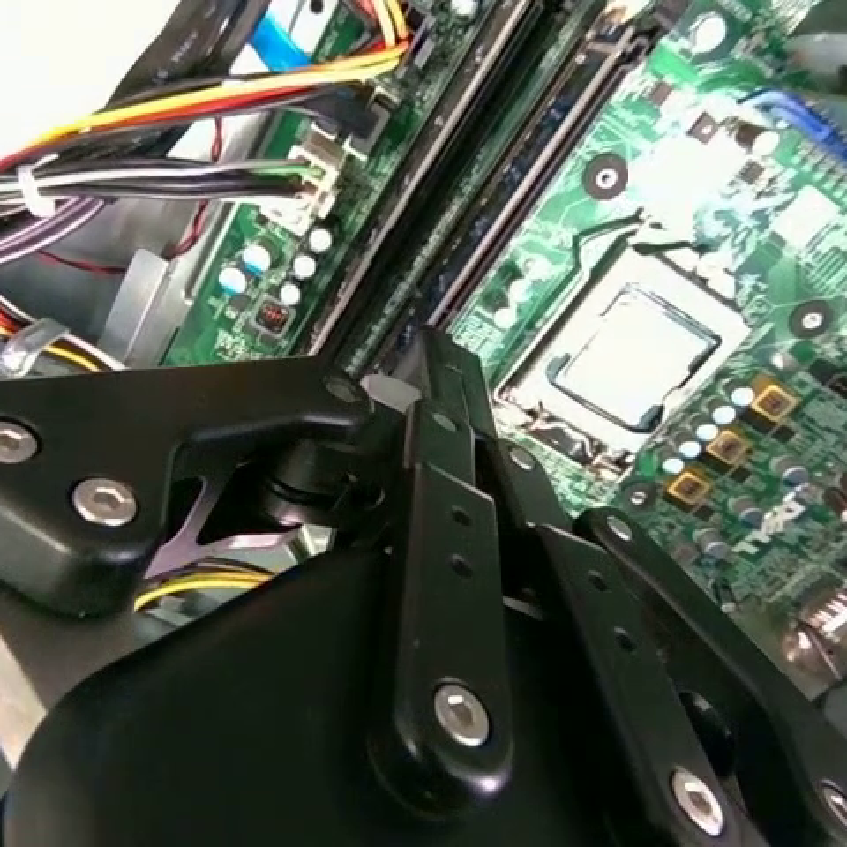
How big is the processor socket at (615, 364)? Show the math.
Real size: about 6.4 cm
Endpoints: (548, 442), (693, 277)
Apparent size = sqrt((693 - 548)^2 + (442 - 277)^2) = 220 px
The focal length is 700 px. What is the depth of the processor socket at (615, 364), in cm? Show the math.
Depth = focal length * real size / apparent size = 700 * 6.4 / 220 = 20.4 cm
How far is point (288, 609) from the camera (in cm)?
7.7
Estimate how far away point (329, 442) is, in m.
0.113
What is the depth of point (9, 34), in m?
0.189
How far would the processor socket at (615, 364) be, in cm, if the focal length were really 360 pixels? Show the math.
Depth = focal length * real size / apparent size = 360 * 6.4 / 220 = 10.5 cm
